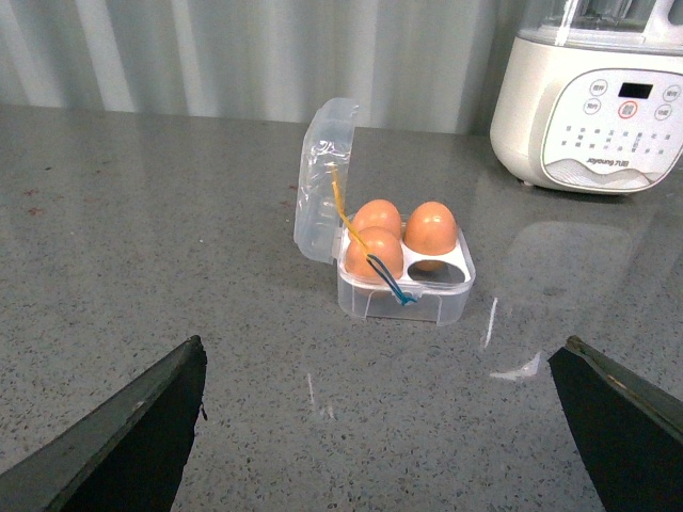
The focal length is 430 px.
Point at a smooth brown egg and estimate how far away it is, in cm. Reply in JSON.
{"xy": [380, 213], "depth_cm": 33.0}
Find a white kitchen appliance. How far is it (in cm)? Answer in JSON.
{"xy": [589, 114], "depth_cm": 45.5}
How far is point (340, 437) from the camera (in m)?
0.23
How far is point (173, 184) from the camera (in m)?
0.51
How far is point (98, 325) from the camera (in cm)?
29.4
